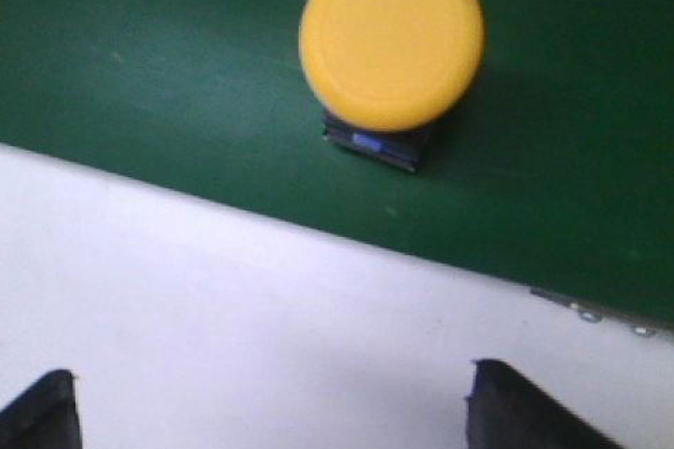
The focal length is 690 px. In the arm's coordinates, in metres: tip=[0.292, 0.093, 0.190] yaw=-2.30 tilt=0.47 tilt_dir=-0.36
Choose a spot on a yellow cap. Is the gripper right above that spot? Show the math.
Yellow cap: pixel (392, 24)
Where the gripper would land: (360, 335)
Offset right in the image ≈ 0.019 m
Offset up in the image ≈ 0.076 m
Image right, in the arm's axes = (cos(yaw), sin(yaw)) = (cos(-2.30), sin(-2.30)) = (-0.666, -0.746)
Image up, in the arm's axes = (-sin(yaw), cos(yaw)) = (0.746, -0.666)
Move = offset right · image right + offset up · image up = 0.019 · (-0.666, -0.746) + 0.076 · (0.746, -0.666) = (0.044, -0.065) m
New position = tip + move = (0.292, 0.093) + (0.044, -0.065) = (0.336, 0.028) m
Length of the move = √(0.044² + (-0.065)²) = 0.078 m
Lined up (within 0.02 m)? 0.078 ≥ 0.02, so no
